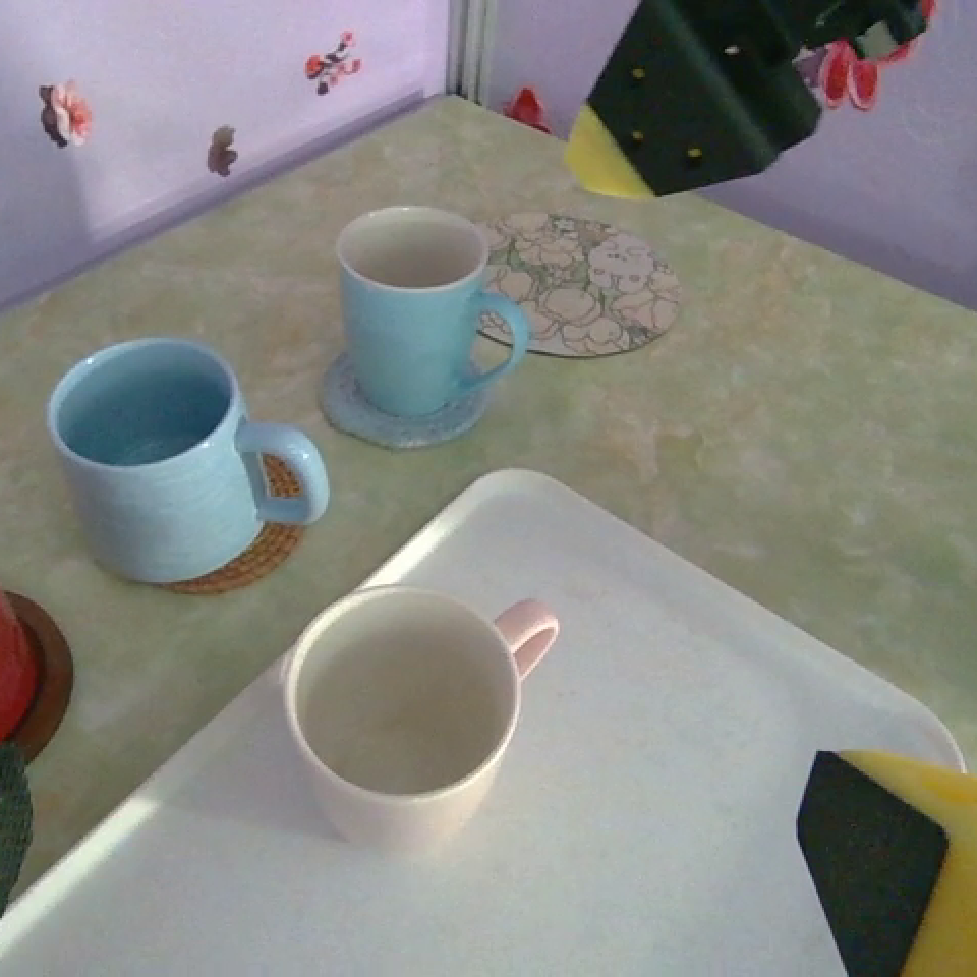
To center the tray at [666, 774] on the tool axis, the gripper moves 11.5 cm right and 21.5 cm down.
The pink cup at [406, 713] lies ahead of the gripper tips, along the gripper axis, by 19.2 cm.
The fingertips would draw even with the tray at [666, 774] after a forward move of 18.4 cm.
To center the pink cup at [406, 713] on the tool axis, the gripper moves 0.3 cm left and 18.7 cm down.
